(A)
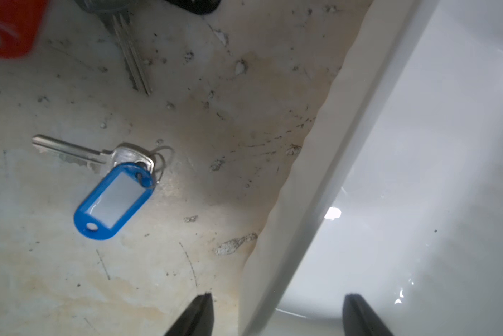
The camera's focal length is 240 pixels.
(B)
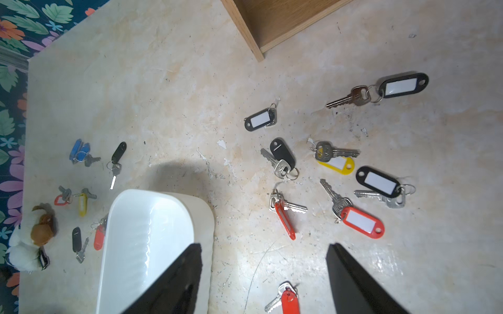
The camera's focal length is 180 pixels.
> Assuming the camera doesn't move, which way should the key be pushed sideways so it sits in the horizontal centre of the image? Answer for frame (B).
left
